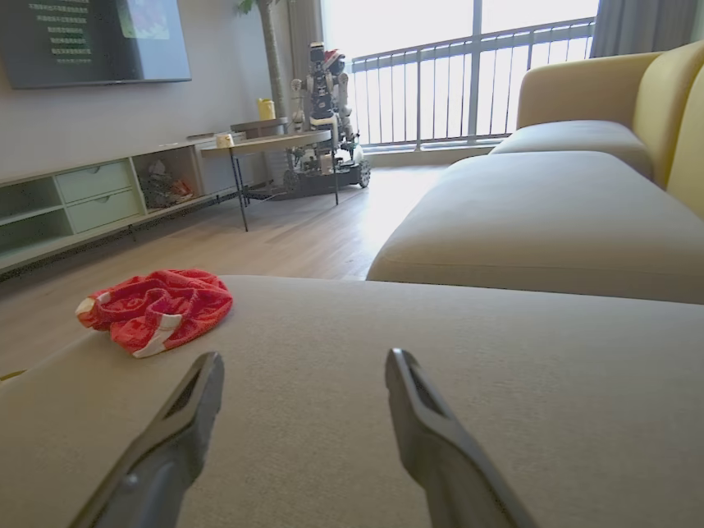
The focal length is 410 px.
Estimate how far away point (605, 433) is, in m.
0.250
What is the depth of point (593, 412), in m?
0.267
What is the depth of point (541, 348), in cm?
33.7
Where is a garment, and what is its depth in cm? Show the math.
Pixel: (160, 309)
Opposite edges: (107, 330), (224, 285)
Apparent size = √((224 − 107)² + (330 − 285)²) = 125 px
Real size ≈ 14.3 cm
Distance = focal length × real size / apparent size = 410 × 14.3 / 125 = 46.9 cm
